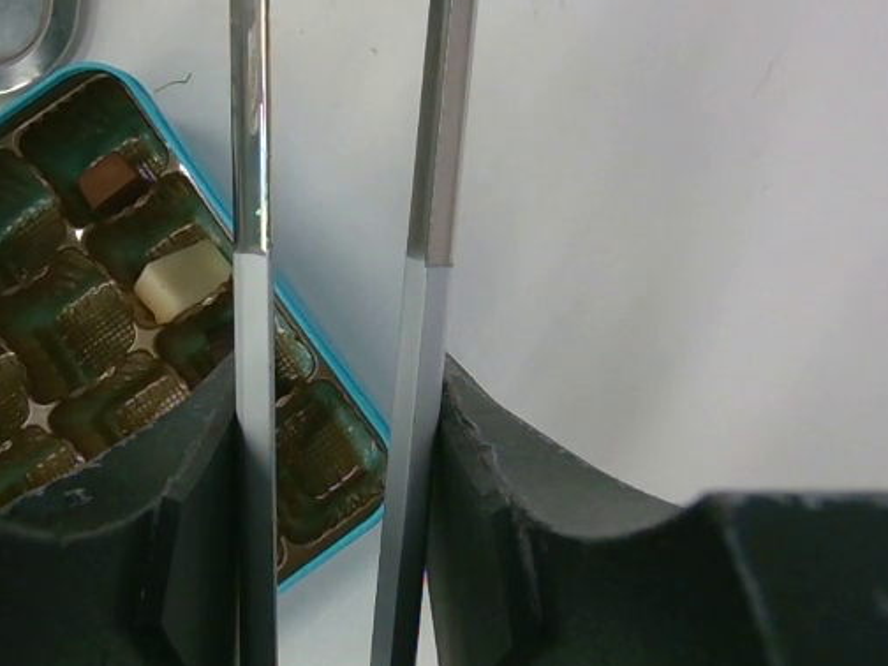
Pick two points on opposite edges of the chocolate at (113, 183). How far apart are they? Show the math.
Actual span ≈ 2.1 cm
Edge pixels: (88, 204), (133, 167)
Span in the image = √((133 − 88)² + (204 − 167)²) = 58 px
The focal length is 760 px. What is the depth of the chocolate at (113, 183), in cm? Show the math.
Distance = focal length × actual span ÷ span in the image = 760 × 2.1 ÷ 58 = 27.5 cm
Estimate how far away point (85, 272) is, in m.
0.275
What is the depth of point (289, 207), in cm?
30.9
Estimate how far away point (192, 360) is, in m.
0.273
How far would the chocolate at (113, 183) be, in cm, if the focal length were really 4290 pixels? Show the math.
Distance = focal length × actual span ÷ span in the image = 4290 × 2.1 ÷ 58 = 155.3 cm
